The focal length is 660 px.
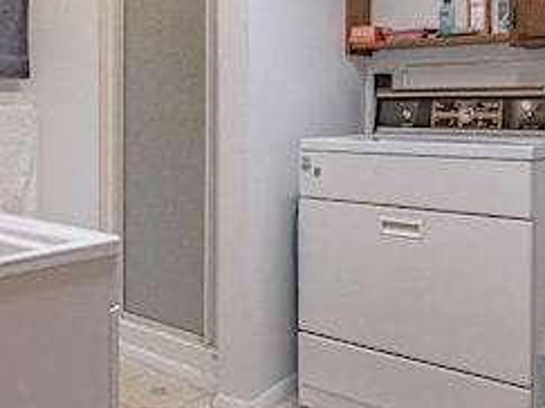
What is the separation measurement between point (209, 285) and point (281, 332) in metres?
0.32

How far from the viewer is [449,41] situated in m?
2.37

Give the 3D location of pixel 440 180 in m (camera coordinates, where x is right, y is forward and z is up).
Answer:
(0.49, 1.94, 0.08)

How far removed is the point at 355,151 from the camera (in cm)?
210

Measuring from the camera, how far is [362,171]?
2.09 meters

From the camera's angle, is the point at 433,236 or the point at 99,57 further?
the point at 99,57

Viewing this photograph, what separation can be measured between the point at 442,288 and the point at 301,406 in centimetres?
70

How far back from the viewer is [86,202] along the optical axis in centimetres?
278

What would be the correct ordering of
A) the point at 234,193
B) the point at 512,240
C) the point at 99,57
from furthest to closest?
the point at 99,57 → the point at 234,193 → the point at 512,240

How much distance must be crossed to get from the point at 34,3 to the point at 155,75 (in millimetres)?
549

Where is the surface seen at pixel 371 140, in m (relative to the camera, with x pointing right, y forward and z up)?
(0.35, 2.34, 0.23)

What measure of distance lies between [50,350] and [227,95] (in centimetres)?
150

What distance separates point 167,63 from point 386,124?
892 millimetres

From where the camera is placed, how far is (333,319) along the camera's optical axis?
2226mm

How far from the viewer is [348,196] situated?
6.99ft

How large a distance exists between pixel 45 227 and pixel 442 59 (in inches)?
77.7

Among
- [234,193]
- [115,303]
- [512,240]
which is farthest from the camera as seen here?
[234,193]

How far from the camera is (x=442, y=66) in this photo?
256 cm

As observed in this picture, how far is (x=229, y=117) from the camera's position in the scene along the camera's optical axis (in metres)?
2.24

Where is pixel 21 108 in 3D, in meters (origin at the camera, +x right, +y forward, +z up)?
(-0.93, 2.38, 0.36)

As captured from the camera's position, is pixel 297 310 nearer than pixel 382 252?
No

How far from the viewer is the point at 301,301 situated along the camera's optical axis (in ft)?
7.55

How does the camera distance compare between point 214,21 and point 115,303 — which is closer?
point 115,303
